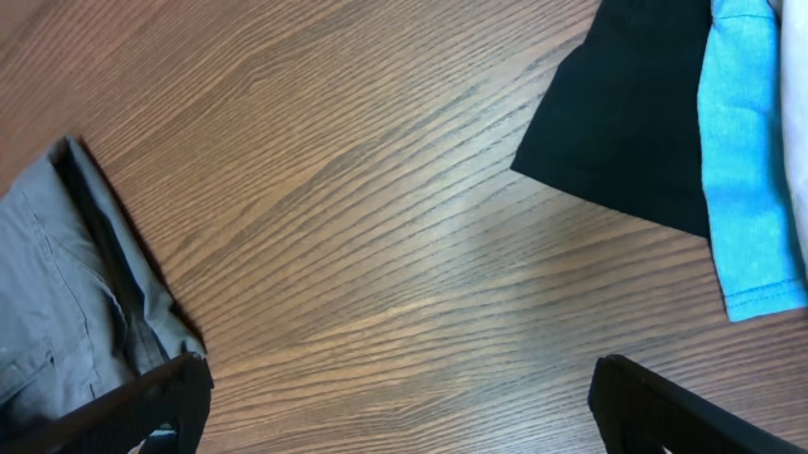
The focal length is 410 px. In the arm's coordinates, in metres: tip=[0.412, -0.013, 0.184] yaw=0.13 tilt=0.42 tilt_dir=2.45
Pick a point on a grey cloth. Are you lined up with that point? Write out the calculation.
Grey cloth: pixel (91, 328)
Where the gripper would land: (484, 242)
Error right in the picture ~ -0.388 m
Error up in the picture ~ -0.110 m
Picture right, in the arm's axes = (cos(yaw), sin(yaw)) = (cos(0.13), sin(0.13)) = (0.992, 0.130)
Picture up, in the arm's axes = (-sin(yaw), cos(yaw)) = (-0.130, 0.992)
Move = error right * picture right + error up * picture up = -0.388 * (0.992, 0.130) + (-0.110) * (-0.130, 0.992) = (-0.371, -0.160) m
Target = tip + move = (0.412, -0.013) + (-0.371, -0.160) = (0.041, -0.173) m
Distance to move = sqrt((-0.371)**2 + (-0.160)**2) = 0.404 m
Lined up (within 0.02 m)? 0.404 >= 0.02, so no
